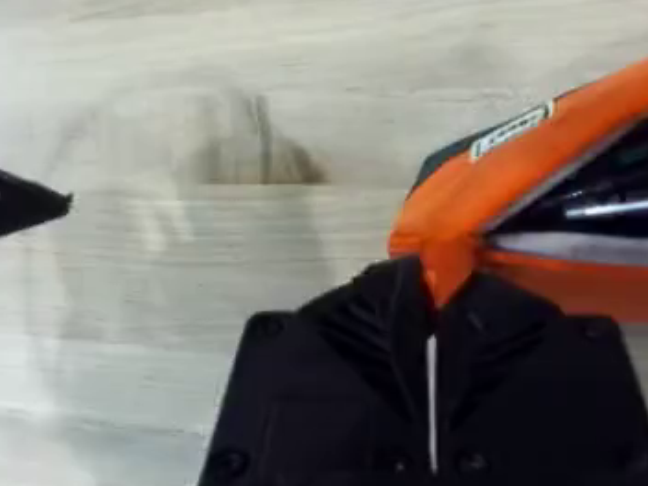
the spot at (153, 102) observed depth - 15.1 inches.
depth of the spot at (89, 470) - 16.6 inches.
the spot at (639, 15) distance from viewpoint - 10.7 inches.
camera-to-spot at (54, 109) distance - 16.3 inches.
